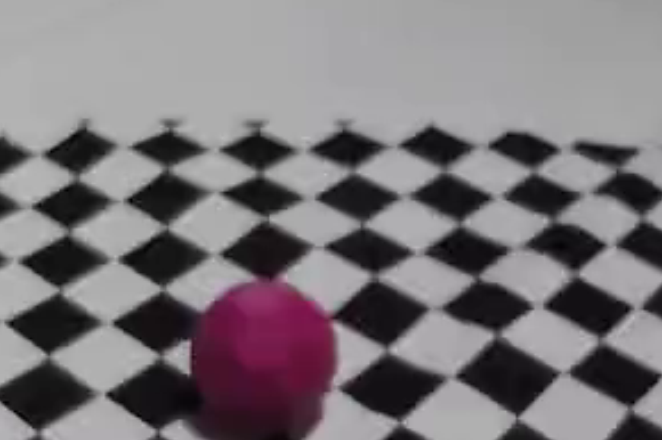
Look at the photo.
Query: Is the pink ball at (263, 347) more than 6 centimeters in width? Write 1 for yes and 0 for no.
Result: 0
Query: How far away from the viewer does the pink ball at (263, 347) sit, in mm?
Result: 272 millimeters
